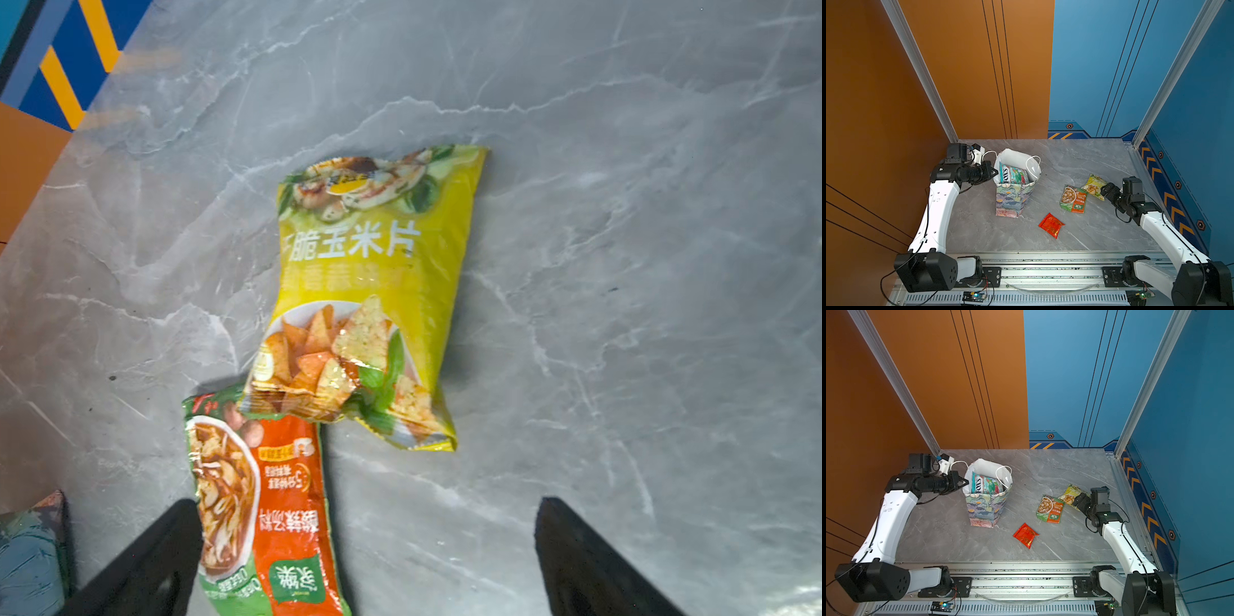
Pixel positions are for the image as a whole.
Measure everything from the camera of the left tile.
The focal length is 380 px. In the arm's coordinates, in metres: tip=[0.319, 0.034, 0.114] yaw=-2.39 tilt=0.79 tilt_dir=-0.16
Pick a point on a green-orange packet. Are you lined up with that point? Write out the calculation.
Green-orange packet: pixel (271, 512)
Going straight down, the gripper lands at: (476, 440)
Offset right in the picture ≈ -0.117 m
Offset up in the picture ≈ -0.048 m
Picture right, in the arm's axes = (cos(yaw), sin(yaw)) = (cos(-2.39), sin(-2.39)) = (-0.731, -0.683)
Picture up, in the arm's axes = (-sin(yaw), cos(yaw)) = (0.683, -0.731)
Move = offset right × picture right + offset up × picture up = -0.117 × (-0.731, -0.683) + (-0.048) × (0.683, -0.731) = (0.053, 0.115) m
Goal = tip + move = (0.319, 0.034) + (0.053, 0.115) = (0.372, 0.149) m
Length of the move = √(0.053² + 0.115²) = 0.127 m
Lined up (within 0.02 m)? 0.127 ≥ 0.02, so no
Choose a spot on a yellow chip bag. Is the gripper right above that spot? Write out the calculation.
Yellow chip bag: pixel (365, 296)
Going straight down, the gripper lands at: (476, 440)
Offset right in the picture ≈ -0.039 m
Offset up in the picture ≈ 0.064 m
Picture right, in the arm's axes = (cos(yaw), sin(yaw)) = (cos(-2.39), sin(-2.39)) = (-0.731, -0.683)
Picture up, in the arm's axes = (-sin(yaw), cos(yaw)) = (0.683, -0.731)
Move = offset right × picture right + offset up × picture up = -0.039 × (-0.731, -0.683) + 0.064 × (0.683, -0.731) = (0.072, -0.020) m
Goal = tip + move = (0.319, 0.034) + (0.072, -0.020) = (0.391, 0.014) m
Length of the move = √(0.072² + (-0.020)²) = 0.075 m
Lined up (within 0.02 m)? 0.075 ≥ 0.02, so no
